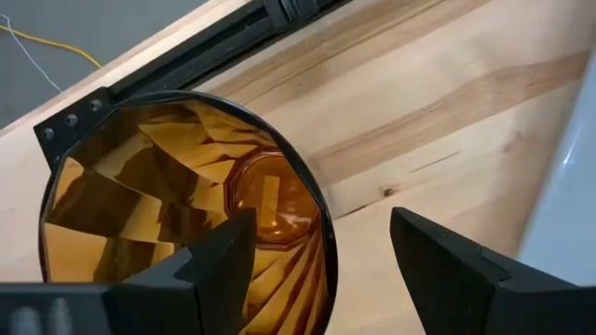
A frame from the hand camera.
please estimate depth for the black frame rail at (186, 56)
(A) 10.7cm
(B) 18.3cm
(C) 6.3cm
(B)
Move the jaws to point at the black frame rail at (186, 56): how far each way?
(A) right: 7.9cm, down: 5.8cm
(B) left: 7.9cm, up: 5.8cm
(C) right: 7.9cm, up: 5.8cm
(D) left: 7.9cm, down: 5.8cm
(B)
How far do I shift left or right to line up with the cup at (168, 214)?
(A) left: 9.5cm
(B) right: 9.5cm
(A)
Would the cup at (168, 214) remain out ahead of the end effector after it moves 3.2cm forward?
(A) No
(B) Yes
(B)
